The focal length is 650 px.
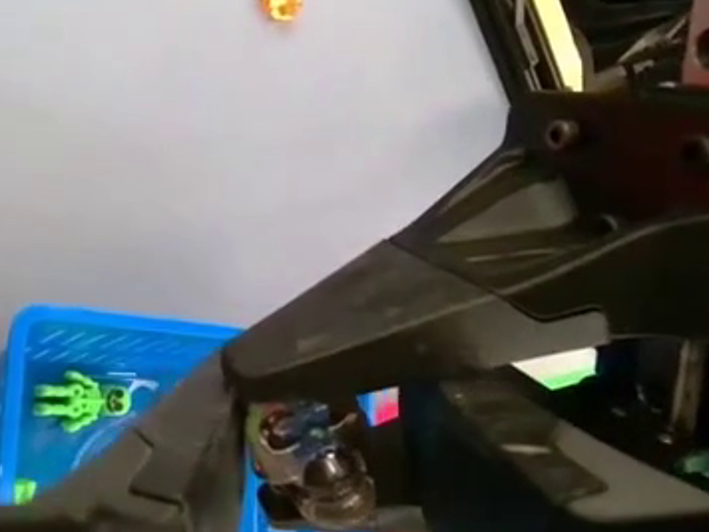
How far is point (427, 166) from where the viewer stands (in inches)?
17.63

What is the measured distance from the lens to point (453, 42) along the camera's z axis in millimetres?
505

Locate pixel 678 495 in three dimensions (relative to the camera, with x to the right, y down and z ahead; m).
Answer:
(0.030, 0.021, 0.066)

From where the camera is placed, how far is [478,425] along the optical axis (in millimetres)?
78

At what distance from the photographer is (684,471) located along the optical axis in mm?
125

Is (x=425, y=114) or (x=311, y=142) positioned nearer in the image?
(x=311, y=142)

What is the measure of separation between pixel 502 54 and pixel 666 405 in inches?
18.44

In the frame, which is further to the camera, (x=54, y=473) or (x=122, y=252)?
(x=122, y=252)

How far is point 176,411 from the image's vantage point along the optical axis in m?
0.076

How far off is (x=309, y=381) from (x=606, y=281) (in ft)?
0.140

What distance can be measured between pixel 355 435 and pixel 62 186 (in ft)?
0.624

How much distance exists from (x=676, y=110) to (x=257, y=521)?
0.781 ft

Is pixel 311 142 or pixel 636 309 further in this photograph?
pixel 311 142

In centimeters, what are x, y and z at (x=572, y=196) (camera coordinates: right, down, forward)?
(3.6, -1.2, 11.8)

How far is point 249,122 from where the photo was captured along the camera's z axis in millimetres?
324

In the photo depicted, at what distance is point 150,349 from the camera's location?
215 millimetres

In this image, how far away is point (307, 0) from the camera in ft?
1.236
